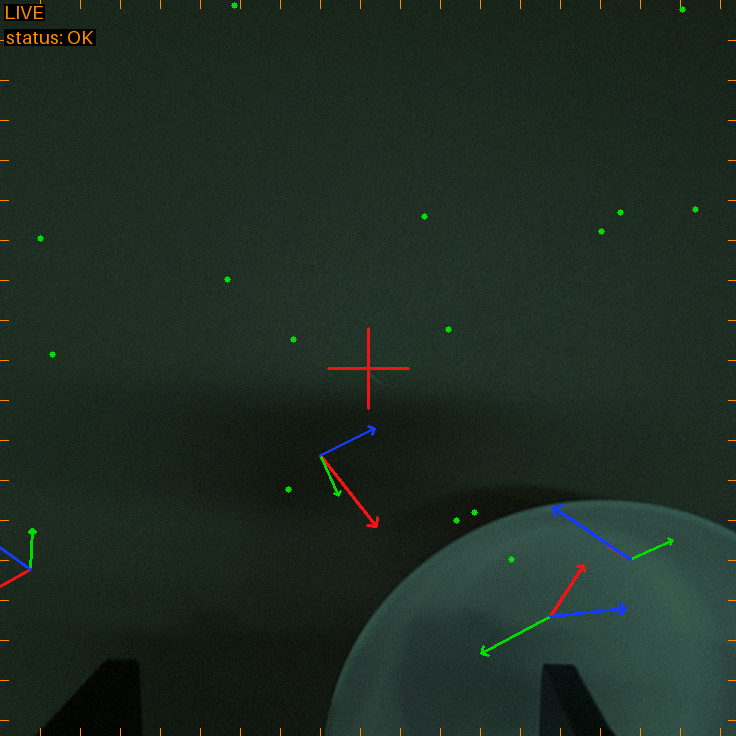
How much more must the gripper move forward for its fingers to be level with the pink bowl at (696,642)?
0.9 in
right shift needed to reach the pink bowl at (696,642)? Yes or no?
yes
